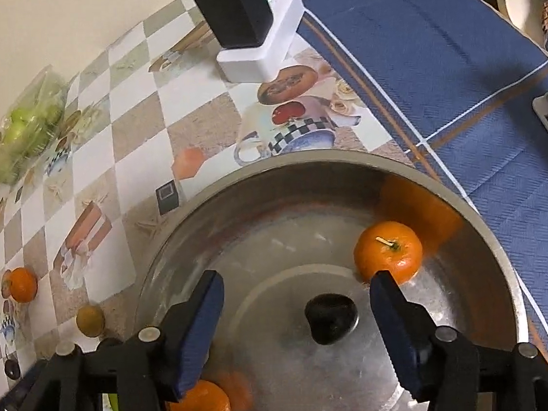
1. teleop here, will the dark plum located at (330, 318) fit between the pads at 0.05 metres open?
yes
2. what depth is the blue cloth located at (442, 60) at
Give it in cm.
21.2 centimetres
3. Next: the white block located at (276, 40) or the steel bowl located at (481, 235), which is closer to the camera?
the steel bowl
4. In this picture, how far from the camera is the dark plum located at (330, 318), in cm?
14.7 centimetres
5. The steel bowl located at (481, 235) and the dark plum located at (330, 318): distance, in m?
0.091 metres
